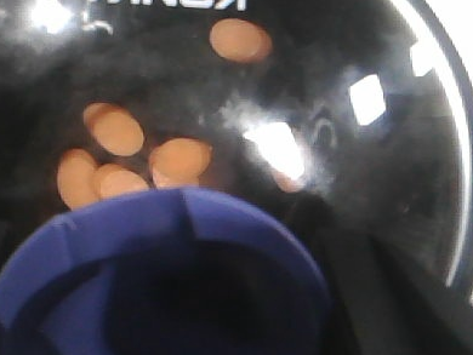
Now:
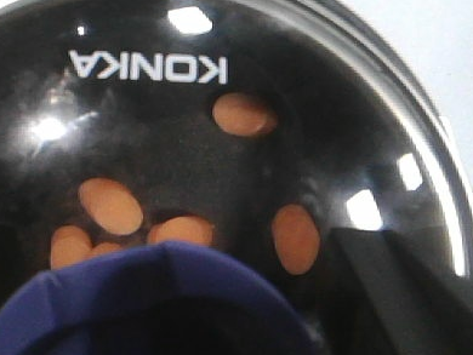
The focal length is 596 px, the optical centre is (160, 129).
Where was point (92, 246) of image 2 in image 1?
[97, 167]
